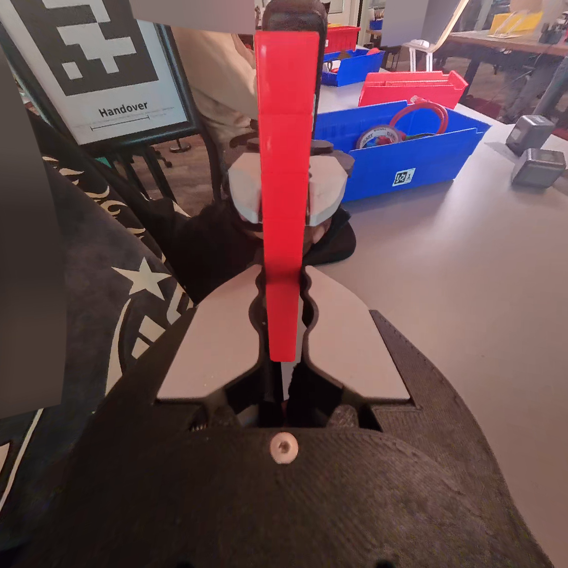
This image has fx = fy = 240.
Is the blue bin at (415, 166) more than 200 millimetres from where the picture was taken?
Yes.
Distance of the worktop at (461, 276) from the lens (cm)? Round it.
34 centimetres.
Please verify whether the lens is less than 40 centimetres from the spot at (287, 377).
Yes.
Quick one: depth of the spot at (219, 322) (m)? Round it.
0.09 metres.
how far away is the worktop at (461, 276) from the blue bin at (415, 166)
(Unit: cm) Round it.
24 centimetres.
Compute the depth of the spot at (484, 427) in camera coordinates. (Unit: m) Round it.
0.22 metres.
